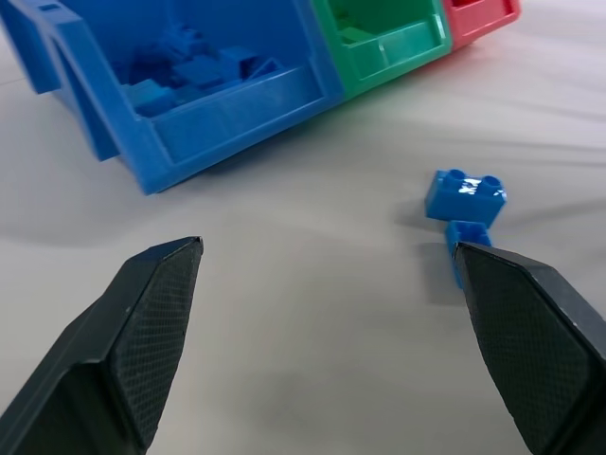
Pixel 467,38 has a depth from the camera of 30 centimetres.
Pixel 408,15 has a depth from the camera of 29 centimetres.
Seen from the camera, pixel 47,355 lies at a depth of 6 centimetres.
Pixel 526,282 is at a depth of 7 centimetres.
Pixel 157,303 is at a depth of 7 centimetres.
